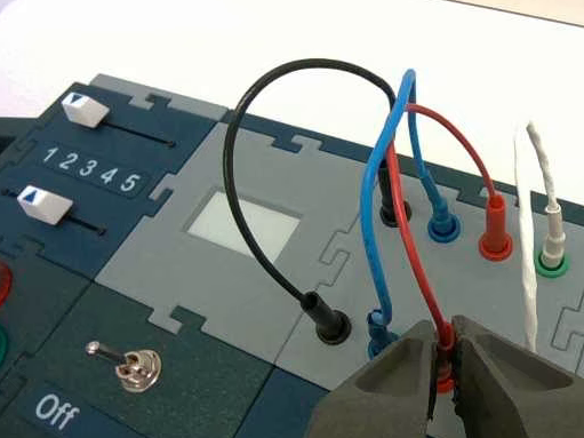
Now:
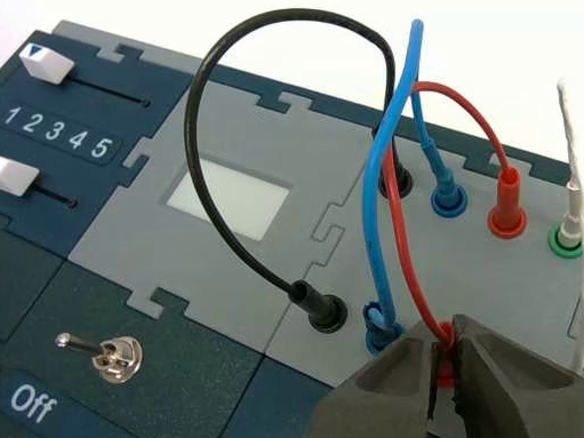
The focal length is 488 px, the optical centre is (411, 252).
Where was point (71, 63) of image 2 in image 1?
[106, 109]
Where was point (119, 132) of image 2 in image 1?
[146, 169]
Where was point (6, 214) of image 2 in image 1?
[40, 241]
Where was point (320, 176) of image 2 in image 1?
[328, 207]
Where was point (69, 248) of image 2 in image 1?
[96, 271]
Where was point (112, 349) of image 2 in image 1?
[134, 359]
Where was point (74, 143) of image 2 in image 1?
[105, 179]
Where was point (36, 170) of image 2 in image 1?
[70, 202]
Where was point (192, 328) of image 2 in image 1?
[208, 342]
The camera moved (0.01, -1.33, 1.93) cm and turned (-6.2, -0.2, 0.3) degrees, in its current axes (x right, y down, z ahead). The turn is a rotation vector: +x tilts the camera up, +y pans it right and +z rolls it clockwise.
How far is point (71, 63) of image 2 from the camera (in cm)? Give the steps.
Match in image 1: (106, 109)
Lens distortion: small
Corrected for the turn = (106, 109) rotated by (6.2, 0.2, -0.3) degrees = (96, 52)
Shift in x = 96 - 71 = 25 px
Pixels from centre = 96 - 411 = -315 px
Depth = (focal length · move right - pixels from centre · move ahead) / shift = (488 · 0.01 - (-315) · 1.93) / 25 = (4.88 - (-607.95)) / 25 = 612.83 / 25 = 24.5 cm
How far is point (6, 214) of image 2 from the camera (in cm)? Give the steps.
Match in image 1: (40, 241)
Lens distortion: small
Corrected for the turn = (40, 241) rotated by (6.2, 0.2, -0.3) degrees = (39, 190)
Shift in x = 39 - 6 = 33 px
Pixels from centre = 39 - 411 = -372 px
Depth = (focal length · move right - pixels from centre · move ahead) / shift = (488 · 0.01 - (-372) · 1.93) / 33 = (4.88 - (-717.96)) / 33 = 722.84 / 33 = 21.9 cm
